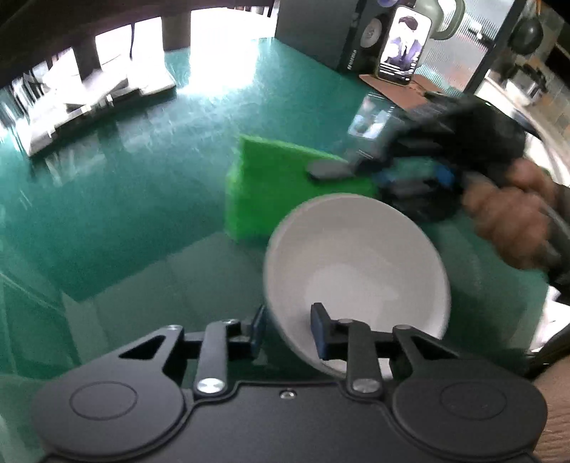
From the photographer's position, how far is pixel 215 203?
0.206 m

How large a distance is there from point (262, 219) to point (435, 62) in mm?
1876

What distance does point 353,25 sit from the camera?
29.5 centimetres

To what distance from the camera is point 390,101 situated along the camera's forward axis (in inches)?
13.98

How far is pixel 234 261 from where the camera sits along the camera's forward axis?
186 mm

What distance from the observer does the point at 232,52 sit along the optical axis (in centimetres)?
36.0

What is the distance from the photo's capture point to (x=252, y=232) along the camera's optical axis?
195 mm

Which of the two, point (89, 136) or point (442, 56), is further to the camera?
point (442, 56)

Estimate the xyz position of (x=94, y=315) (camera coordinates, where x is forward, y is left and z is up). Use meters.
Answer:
(0.146, 0.138, -0.049)

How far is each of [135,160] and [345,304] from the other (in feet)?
0.738

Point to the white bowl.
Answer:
(356, 271)

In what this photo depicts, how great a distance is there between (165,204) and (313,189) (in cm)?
12.0

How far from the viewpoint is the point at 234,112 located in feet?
0.883

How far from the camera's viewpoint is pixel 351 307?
0.460 ft

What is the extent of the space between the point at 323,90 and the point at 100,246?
33.7cm

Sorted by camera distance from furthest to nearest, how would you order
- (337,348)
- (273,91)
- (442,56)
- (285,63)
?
1. (442,56)
2. (285,63)
3. (273,91)
4. (337,348)

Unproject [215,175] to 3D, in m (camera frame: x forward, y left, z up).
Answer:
(0.220, 0.065, 0.062)

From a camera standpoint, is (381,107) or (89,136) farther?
(381,107)

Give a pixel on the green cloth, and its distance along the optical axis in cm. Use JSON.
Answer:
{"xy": [271, 185], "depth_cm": 17.8}
